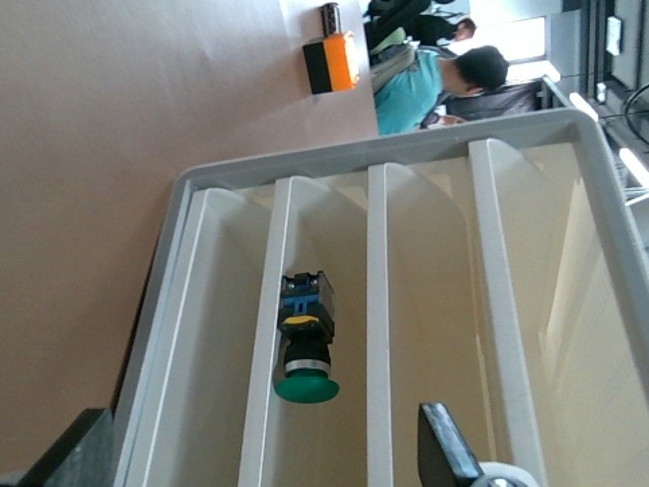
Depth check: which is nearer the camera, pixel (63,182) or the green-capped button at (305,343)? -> Pixel (63,182)
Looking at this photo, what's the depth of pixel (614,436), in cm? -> 27.3 cm
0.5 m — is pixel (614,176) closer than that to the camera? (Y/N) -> Y
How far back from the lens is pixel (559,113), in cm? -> 32.9 cm
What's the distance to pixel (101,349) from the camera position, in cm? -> 29.6 cm
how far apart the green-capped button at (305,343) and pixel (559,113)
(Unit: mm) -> 214 mm
